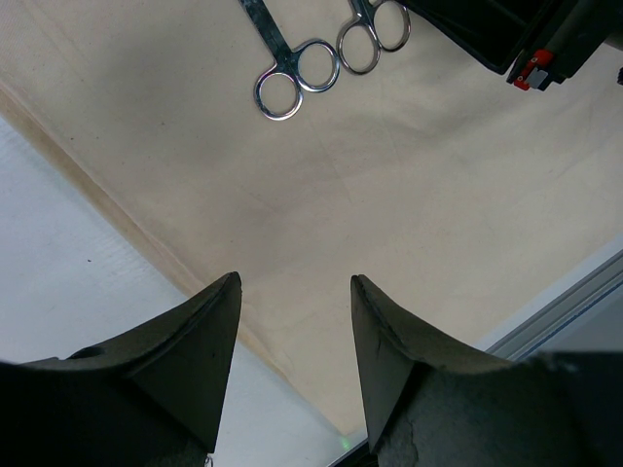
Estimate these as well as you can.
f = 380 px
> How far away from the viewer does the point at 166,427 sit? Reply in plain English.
Depth: 75 mm.
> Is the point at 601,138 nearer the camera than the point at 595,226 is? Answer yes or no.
yes
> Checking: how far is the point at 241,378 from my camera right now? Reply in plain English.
Its depth is about 303 mm.
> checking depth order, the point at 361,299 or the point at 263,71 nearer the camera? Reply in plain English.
The point at 361,299, I think.
